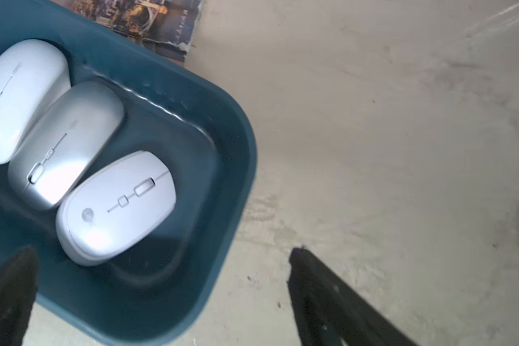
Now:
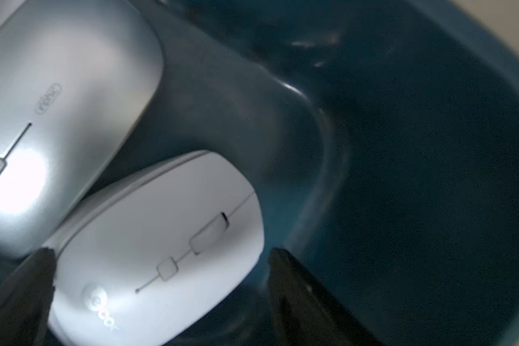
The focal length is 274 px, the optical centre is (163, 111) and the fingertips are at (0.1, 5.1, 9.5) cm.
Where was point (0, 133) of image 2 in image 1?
[52, 142]
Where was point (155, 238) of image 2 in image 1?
[116, 187]
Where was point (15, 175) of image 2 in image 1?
[56, 157]
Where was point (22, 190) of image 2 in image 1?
[58, 165]
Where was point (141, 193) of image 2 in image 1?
[111, 169]
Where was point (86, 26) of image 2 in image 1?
[90, 99]
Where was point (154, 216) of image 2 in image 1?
[117, 179]
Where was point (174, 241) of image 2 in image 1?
[125, 188]
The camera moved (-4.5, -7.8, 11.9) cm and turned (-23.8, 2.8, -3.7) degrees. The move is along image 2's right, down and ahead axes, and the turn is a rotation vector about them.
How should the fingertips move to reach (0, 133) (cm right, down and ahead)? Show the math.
Same point in image 1: (52, 142)
Lens distortion: small
With the camera's turn undone = (52, 142) rotated by (23.8, -2.8, 3.7) degrees = (32, 16)
Shift in y = 16 - 133 = -117 px
Pixels from centre = 16 - 111 = -95 px
Depth = (focal length × move down - pixels from centre × move ahead) / shift = (274 × (-7.8) - (-95) × 11.9) / (-117) = (-2137.2 - (-1130.5)) / (-117) = -1006.7 / (-117) = 8.6 cm
Right of the camera = (x - centre x) × depth / focal length = (0 - 163) × 8.6 / 274 = -5.1 cm
Down from the camera = (y - centre y) × depth / focal length = (133 - 111) × 8.6 / 274 = 0.7 cm
Offset = (right, down, depth) - fingertips = (-5.1, 0.7, 8.6) - (0.1, 5.1, 9.5) = (-5.2, -4.4, -0.9) cm
If I closed now, would that point be between the fingertips? no
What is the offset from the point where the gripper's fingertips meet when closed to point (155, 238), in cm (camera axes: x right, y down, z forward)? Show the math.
Same point in image 1: (116, 187)
Lens distortion: small
With the camera's turn undone = (116, 187) rotated by (23.8, -2.8, 3.7) degrees = (102, 68)
Shift in y = 68 - 238 = -170 px
Pixels from centre = 68 - 111 = -43 px
Depth = (focal length × move down - pixels from centre × move ahead) / shift = (274 × (-7.8) - (-43) × 11.9) / (-170) = (-2137.2 - (-511.7)) / (-170) = -1625.5 / (-170) = 9.6 cm
Right of the camera ≈ -0.3 cm
Down from the camera ≈ 4.2 cm
Offset = (right, down, depth) - fingertips = (-0.3, 4.2, 9.6) - (0.1, 5.1, 9.5) = (-0.4, -0.9, 0.1) cm
If I closed now, would that point be between the fingertips? yes
